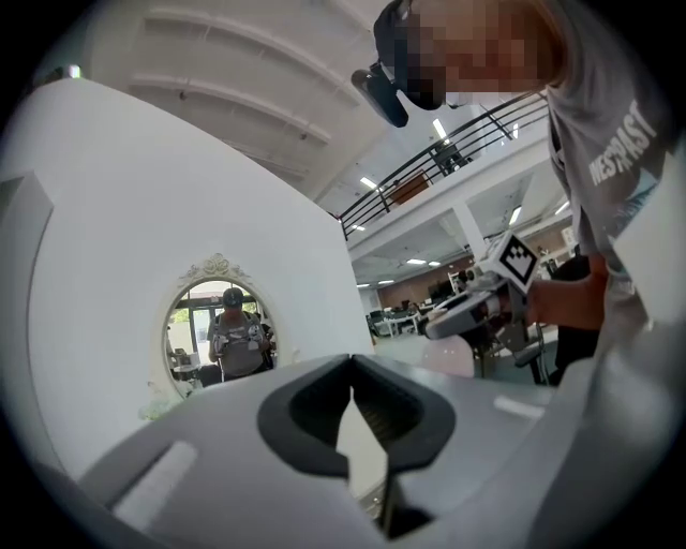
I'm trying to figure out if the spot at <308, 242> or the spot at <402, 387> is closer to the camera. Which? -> The spot at <402, 387>.
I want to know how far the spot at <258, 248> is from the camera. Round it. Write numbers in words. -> Eighty-one centimetres.
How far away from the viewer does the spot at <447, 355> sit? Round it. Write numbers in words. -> Eighteen centimetres.
